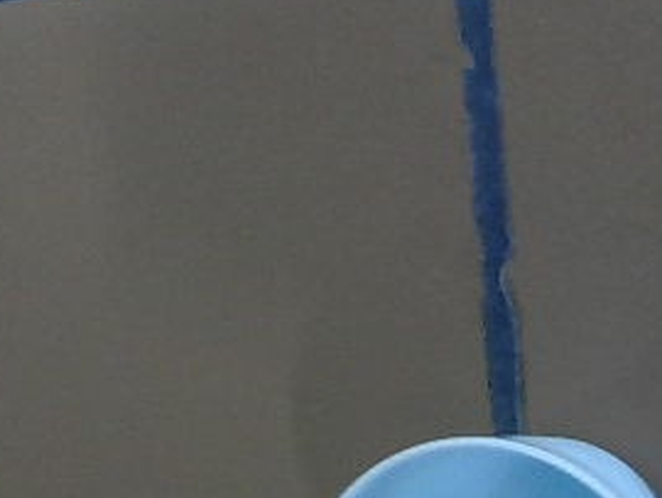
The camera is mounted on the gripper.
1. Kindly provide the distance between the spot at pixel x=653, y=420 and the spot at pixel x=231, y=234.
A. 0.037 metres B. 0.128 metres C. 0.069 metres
B
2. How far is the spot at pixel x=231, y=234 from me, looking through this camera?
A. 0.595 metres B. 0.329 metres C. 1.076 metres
B
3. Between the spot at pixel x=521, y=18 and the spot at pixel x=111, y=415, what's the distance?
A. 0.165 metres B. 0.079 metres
A
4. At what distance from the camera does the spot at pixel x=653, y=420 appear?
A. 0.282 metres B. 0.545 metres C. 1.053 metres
A
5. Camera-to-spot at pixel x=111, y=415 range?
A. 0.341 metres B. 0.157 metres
A
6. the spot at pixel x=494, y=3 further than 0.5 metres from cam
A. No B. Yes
A
